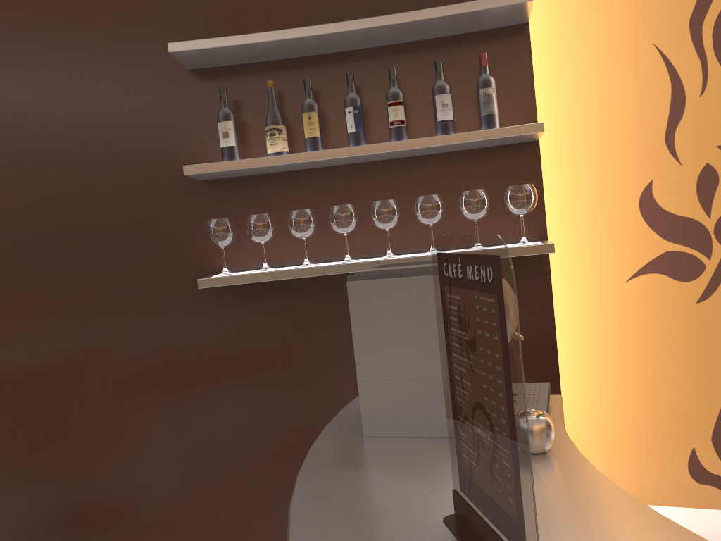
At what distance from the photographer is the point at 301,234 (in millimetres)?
2393

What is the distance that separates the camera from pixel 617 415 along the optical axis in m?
3.15

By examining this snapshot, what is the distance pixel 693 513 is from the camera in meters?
3.00

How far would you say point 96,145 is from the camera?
2512mm

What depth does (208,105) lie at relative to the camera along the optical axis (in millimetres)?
2530

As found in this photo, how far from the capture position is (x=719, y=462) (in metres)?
2.99

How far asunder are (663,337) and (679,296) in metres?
0.21

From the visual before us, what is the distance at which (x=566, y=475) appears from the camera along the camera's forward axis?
1.02m

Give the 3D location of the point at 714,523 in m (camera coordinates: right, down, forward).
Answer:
(1.64, 1.17, 2.89)

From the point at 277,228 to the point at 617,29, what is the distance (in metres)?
1.88

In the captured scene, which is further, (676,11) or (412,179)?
(676,11)

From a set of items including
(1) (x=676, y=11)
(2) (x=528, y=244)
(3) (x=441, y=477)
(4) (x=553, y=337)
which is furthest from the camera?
(1) (x=676, y=11)

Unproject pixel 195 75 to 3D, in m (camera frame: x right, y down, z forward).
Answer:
(-0.67, -0.79, 2.52)

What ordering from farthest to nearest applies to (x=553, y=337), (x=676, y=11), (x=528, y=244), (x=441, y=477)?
(x=676, y=11), (x=553, y=337), (x=528, y=244), (x=441, y=477)

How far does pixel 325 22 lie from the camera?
2.49 meters

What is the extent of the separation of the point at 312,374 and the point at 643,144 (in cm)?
190

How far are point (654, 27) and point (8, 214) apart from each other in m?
2.94

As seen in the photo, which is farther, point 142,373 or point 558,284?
point 558,284

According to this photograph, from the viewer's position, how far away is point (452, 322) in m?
0.84

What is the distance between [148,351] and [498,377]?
7.03ft

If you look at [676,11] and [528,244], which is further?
[676,11]

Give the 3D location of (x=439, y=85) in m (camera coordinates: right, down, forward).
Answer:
(0.29, -0.68, 2.31)

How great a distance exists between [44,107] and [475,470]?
2.36 meters
